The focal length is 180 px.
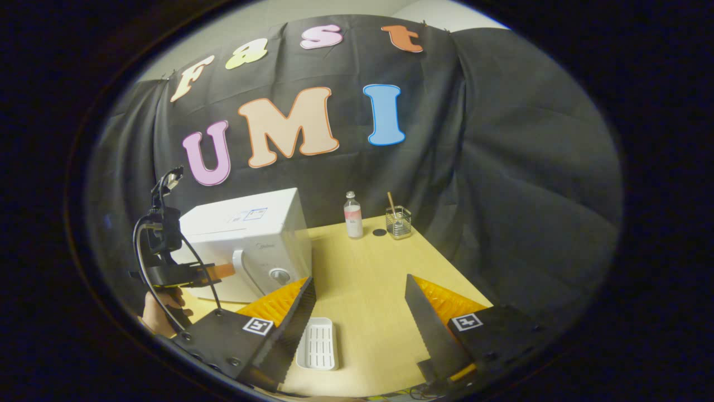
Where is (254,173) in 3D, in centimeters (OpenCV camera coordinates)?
(-41.6, -14.7, 62.2)

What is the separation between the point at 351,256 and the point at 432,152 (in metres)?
0.608

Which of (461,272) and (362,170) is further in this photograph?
(461,272)

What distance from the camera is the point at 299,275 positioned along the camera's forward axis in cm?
33.3

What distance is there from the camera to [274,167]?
2.069 ft

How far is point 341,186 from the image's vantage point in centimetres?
72.5

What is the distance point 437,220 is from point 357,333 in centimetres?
77.1

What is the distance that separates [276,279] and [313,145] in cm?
53.7

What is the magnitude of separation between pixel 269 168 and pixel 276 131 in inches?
6.57

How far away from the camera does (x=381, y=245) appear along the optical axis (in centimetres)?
61.4

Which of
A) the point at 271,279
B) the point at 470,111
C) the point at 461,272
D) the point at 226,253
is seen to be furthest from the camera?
the point at 461,272

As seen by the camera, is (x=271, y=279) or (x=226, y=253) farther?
(x=271, y=279)

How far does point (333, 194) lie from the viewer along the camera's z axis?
732 millimetres

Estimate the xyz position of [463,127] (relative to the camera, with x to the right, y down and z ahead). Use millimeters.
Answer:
(507, -428, 667)

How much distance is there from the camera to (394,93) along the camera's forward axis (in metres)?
0.584

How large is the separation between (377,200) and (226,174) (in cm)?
68.0

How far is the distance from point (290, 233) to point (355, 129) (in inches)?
19.98

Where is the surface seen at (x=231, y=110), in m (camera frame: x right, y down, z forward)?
(-0.513, -0.439, 0.482)

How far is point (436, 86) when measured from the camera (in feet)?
1.884

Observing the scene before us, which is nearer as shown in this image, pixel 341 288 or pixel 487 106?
pixel 341 288

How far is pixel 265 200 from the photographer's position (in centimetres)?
45.4

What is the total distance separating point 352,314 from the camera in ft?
1.109

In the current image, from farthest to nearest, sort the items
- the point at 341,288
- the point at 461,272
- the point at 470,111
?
the point at 461,272
the point at 470,111
the point at 341,288
